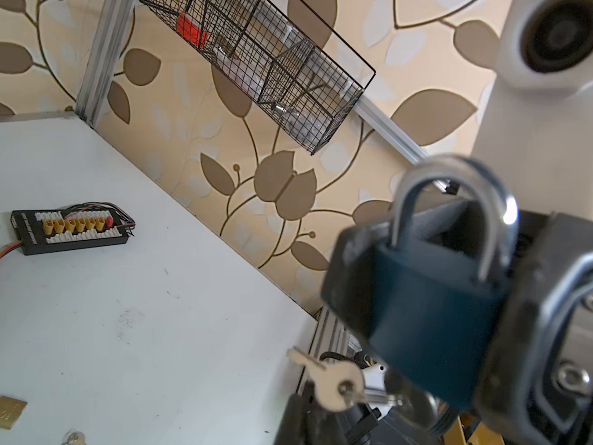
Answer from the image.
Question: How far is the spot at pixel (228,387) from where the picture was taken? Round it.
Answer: around 48 centimetres

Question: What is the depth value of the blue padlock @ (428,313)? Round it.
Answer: around 5 centimetres

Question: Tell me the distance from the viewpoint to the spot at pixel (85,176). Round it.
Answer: around 61 centimetres

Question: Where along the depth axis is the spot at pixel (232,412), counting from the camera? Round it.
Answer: around 46 centimetres

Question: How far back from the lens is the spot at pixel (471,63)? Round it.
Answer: around 53 centimetres

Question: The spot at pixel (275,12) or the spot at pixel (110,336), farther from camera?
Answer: the spot at pixel (275,12)

